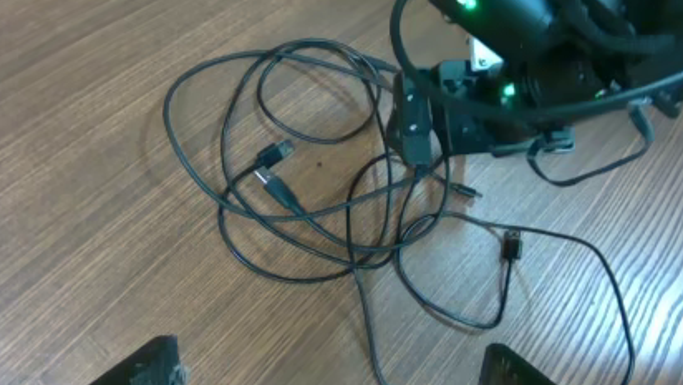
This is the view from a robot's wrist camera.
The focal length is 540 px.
Input: Which one's further back, the surface at (574, 98) or the surface at (453, 136)?
(A) the surface at (574, 98)
(B) the surface at (453, 136)
Output: (B)
Input: Is the separation between the surface at (67, 77) and the camera under 8.3 inches?
(A) No
(B) Yes
Output: (A)
Input: What is the depth value of the surface at (564, 116)?
(A) 3.0 inches
(B) 1.6 inches
(C) 11.5 inches
(D) 5.9 inches
Output: (C)
Input: So how far away from us is the surface at (201, 87) in this picture?
(A) 9.1 inches
(B) 4.8 inches
(C) 17.3 inches
Output: (C)
Input: Say the depth of the surface at (478, 19).
(A) 10.6 inches
(B) 17.0 inches
Output: (A)
